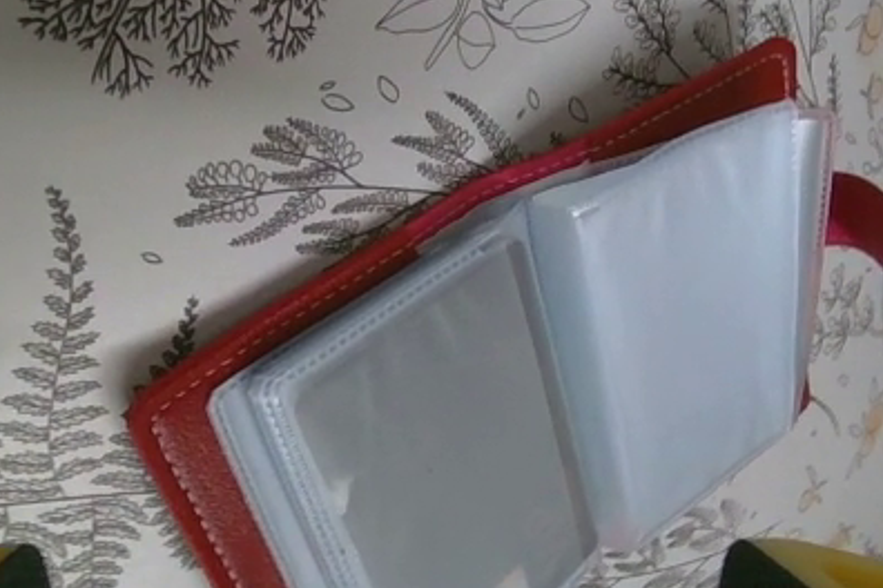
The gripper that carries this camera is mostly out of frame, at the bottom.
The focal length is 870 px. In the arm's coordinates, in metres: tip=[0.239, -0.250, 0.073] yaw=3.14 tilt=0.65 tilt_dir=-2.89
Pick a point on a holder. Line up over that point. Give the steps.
Holder: at (496, 422)
Where the gripper would land: (186, 412)
Gap right in the image ≈ 0.061 m
Gap up in the image ≈ -0.019 m
Image right, in the arm's axes = (cos(yaw), sin(yaw)) = (cos(3.14), sin(3.14)) = (-1.000, 0.002)
Image up, in the arm's axes = (-sin(yaw), cos(yaw)) = (-0.002, -1.000)
Move = gap right · image right + gap up · image up = 0.061 · (-1.000, 0.002) + (-0.019) · (-0.002, -1.000) = (-0.061, 0.019) m
Target = tip + move = (0.239, -0.250) + (-0.061, 0.019) = (0.178, -0.231) m
Distance to move = √((-0.061)² + 0.019²) = 0.064 m
Lined up before the move (within 0.02 m)? 0.064 ≥ 0.02, so no
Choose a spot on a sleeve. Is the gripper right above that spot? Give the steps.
Sleeve: at (429, 442)
Where the gripper would land: (186, 412)
Gap right in the image ≈ 0.044 m
Gap up in the image ≈ -0.018 m
Image right, in the arm's axes = (cos(yaw), sin(yaw)) = (cos(3.14), sin(3.14)) = (-1.000, 0.002)
Image up, in the arm's axes = (-sin(yaw), cos(yaw)) = (-0.002, -1.000)
Move = gap right · image right + gap up · image up = 0.044 · (-1.000, 0.002) + (-0.018) · (-0.002, -1.000) = (-0.044, 0.018) m
Target = tip + move = (0.239, -0.250) + (-0.044, 0.018) = (0.195, -0.232) m
Distance to move = √((-0.044)² + 0.018²) = 0.048 m
Lined up (within 0.02 m)? 0.048 ≥ 0.02, so no
